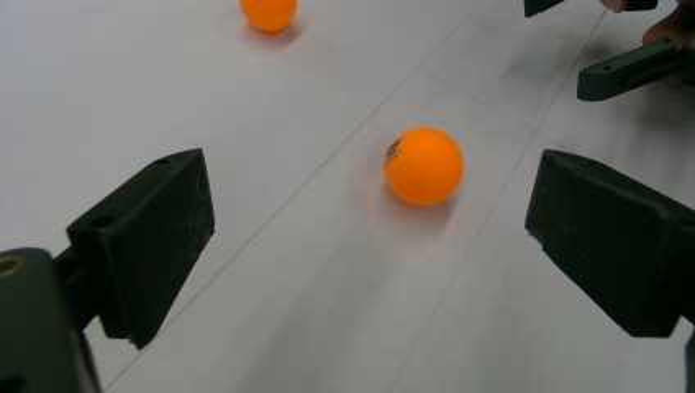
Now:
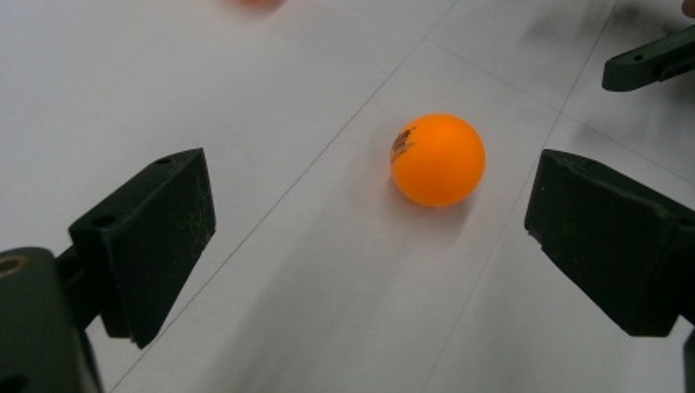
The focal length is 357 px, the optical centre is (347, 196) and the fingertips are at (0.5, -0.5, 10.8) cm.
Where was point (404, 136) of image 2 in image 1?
[395, 144]
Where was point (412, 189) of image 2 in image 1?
[402, 190]
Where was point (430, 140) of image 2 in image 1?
[417, 147]
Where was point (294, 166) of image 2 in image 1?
[301, 172]
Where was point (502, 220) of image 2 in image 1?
[482, 218]
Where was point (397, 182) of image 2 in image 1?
[390, 184]
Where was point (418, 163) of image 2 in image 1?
[407, 167]
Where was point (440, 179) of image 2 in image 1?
[424, 179]
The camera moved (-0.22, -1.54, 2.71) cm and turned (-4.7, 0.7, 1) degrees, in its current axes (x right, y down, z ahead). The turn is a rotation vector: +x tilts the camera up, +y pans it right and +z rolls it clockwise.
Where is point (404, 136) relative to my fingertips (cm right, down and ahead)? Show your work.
Same point in image 1: (395, 144)
Lens distortion: small
Corrected for the turn = (395, 144) rotated by (4.7, -0.7, -1) degrees = (390, 113)
Disparity in y = 113 − 136 = -23 px
Pixels from centre = 113 − 196 = -83 px
Depth = (focal length × move down − pixels from centre × move ahead) / disparity = (357 × (-1.54) − (-83) × 2.71) / (-23) = (-549.78 − (-224.93)) / (-23) = -324.85 / (-23) = 14.1 cm
Right of the camera = (x − centre x) × depth / focal length = (404 − 347) × 14.1 / 357 = 2.3 cm
Down from the camera = (y − centre y) × depth / focal length = (136 − 196) × 14.1 / 357 = -2.4 cm
From the fingertips = (right, down, depth) − fingertips = (2.3, -2.4, 14.1) − (0.5, -0.5, 10.8) = (1.8, -1.9, 3.3) cm
Is that point where the fingertips would close? no
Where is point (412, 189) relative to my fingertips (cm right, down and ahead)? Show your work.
Same point in image 1: (402, 190)
Lens distortion: small
Corrected for the turn = (402, 190) rotated by (4.7, -0.7, -1) degrees = (397, 160)
Disparity in y = 160 − 189 = -29 px
Pixels from centre = 160 − 196 = -36 px
Depth = (focal length × move down − pixels from centre × move ahead) / disparity = (357 × (-1.54) − (-36) × 2.71) / (-29) = (-549.78 − (-97.56)) / (-29) = -452.22 / (-29) = 15.6 cm
Right of the camera = (x − centre x) × depth / focal length = (412 − 347) × 15.6 / 357 = 2.8 cm
Down from the camera = (y − centre y) × depth / focal length = (189 − 196) × 15.6 / 357 = -0.3 cm
From the fingertips = (right, down, depth) − fingertips = (2.8, -0.3, 15.6) − (0.5, -0.5, 10.8) = (2.3, 0.2, 4.8) cm
Is that point where the fingertips would close? no
